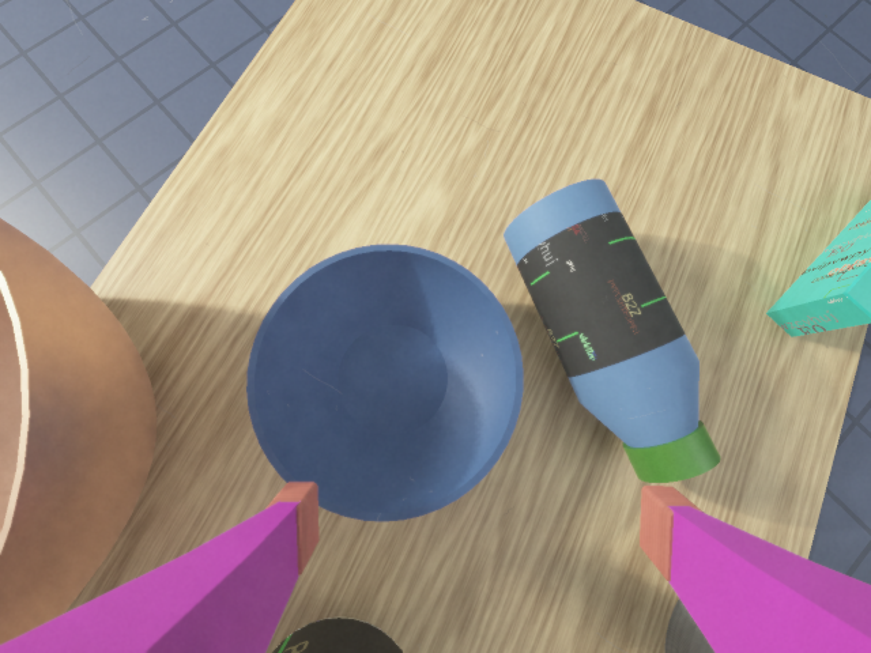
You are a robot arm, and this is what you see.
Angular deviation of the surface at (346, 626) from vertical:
0°
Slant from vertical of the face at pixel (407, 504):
23°
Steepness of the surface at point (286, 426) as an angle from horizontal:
55°
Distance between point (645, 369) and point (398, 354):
9.9cm
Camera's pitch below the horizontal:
79°
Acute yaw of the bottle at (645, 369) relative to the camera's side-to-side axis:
68°
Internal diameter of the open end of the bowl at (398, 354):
9.7cm
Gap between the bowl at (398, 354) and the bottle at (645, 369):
1.8cm
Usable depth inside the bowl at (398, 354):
3.0cm
